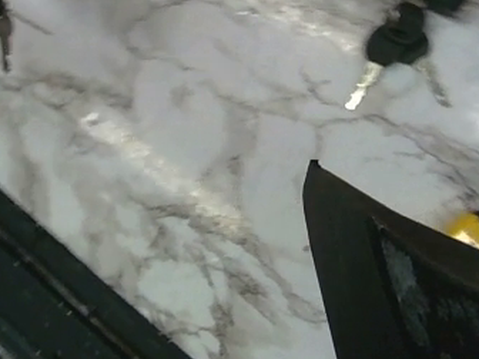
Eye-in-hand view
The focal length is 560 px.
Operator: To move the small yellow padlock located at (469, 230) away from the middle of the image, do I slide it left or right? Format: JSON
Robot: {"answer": "right"}
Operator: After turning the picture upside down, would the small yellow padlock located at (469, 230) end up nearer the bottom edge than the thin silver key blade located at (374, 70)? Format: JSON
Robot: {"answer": "no"}
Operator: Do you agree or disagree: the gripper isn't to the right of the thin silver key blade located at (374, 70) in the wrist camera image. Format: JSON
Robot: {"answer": "agree"}
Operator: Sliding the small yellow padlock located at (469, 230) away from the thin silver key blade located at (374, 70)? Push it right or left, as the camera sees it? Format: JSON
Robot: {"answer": "right"}
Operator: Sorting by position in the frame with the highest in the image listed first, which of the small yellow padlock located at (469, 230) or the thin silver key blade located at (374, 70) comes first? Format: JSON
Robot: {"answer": "the thin silver key blade"}
